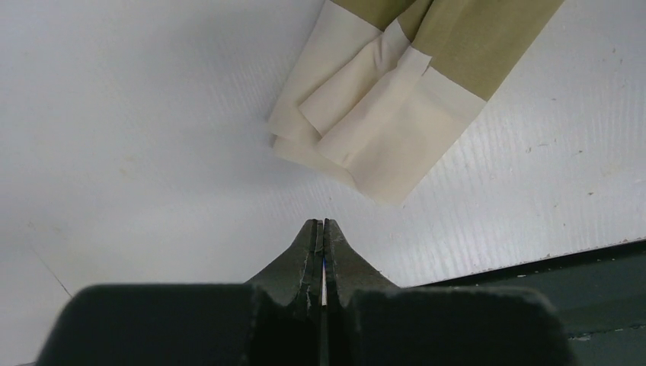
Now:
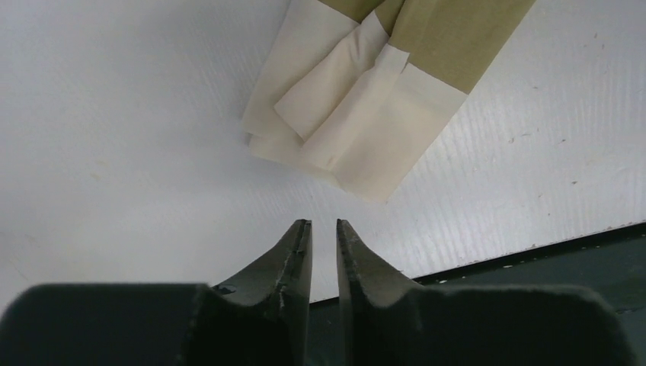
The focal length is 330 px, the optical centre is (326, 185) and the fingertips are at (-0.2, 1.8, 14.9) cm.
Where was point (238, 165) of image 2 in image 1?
[261, 166]
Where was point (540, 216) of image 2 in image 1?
[555, 226]
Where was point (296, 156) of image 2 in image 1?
[314, 153]
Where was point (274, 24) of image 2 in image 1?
[303, 30]
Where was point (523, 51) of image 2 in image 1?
[543, 64]
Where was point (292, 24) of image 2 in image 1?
[321, 30]
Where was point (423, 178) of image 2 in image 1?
[440, 185]
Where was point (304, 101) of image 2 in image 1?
[327, 102]
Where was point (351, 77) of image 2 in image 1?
[372, 79]
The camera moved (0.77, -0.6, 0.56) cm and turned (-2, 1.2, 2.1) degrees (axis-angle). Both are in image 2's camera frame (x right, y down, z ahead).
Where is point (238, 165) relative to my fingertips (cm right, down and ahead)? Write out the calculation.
Match in image 1: (261, 166)
Lens distortion: small
With the camera's turn undone = (261, 166) rotated by (2, -1.2, -2.1) degrees = (253, 157)
Parallax in x = 253 - 238 = 15 px
Pixels from centre = 253 - 326 = -73 px
Depth = (focal length * move right - pixels from centre * move ahead) / parallax = (330 * 0.77 - (-73) * 0.56) / 15 = (254.1 - (-40.88)) / 15 = 294.98 / 15 = 19.7 cm
Right of the camera = (x - centre x) * depth / focal length = (238 - 326) * 19.7 / 330 = -5.3 cm
Down from the camera = (y - centre y) * depth / focal length = (165 - 185) * 19.7 / 330 = -1.2 cm
From the fingertips = (right, down, depth) - fingertips = (-5.3, -1.2, 19.7) - (-0.2, 1.8, 14.9) = (-5.1, -3.0, 4.8) cm
Would closing now pinch that exact spot? no
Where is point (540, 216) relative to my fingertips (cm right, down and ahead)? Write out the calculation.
Match in image 1: (555, 226)
Lens distortion: small
With the camera's turn undone = (555, 226) rotated by (2, -1.2, -2.1) degrees = (545, 206)
Parallax in y = 206 - 216 = -10 px
Pixels from centre = 206 - 185 = 21 px
Depth = (focal length * move down - pixels from centre * move ahead) / parallax = (330 * (-0.6) - 21 * 0.56) / (-10) = (-198 - 11.76) / (-10) = -209.76 / (-10) = 21.0 cm
Right of the camera ≈ 13.9 cm
Down from the camera ≈ 2.0 cm
From the fingertips = (right, down, depth) - fingertips = (13.9, 2.0, 21.0) - (-0.2, 1.8, 14.9) = (14.1, 0.2, 6.1) cm
Would closing now pinch that exact spot? no
